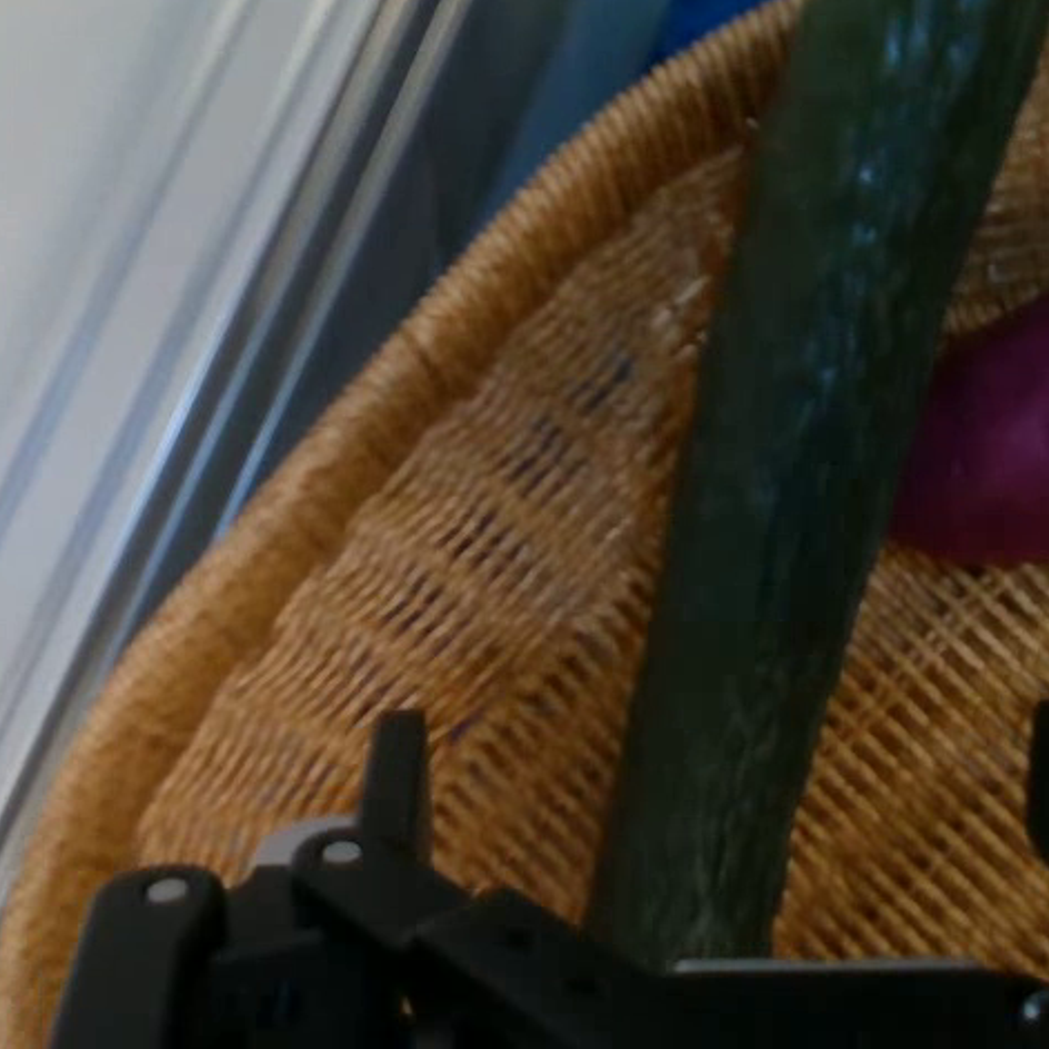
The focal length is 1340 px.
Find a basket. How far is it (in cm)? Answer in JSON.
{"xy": [448, 557], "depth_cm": 28.8}
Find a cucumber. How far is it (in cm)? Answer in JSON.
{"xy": [887, 125], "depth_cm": 21.3}
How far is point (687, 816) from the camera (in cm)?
23.6
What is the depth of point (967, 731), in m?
0.274
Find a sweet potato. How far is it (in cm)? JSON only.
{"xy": [1045, 453], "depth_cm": 23.7}
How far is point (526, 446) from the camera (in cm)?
28.5
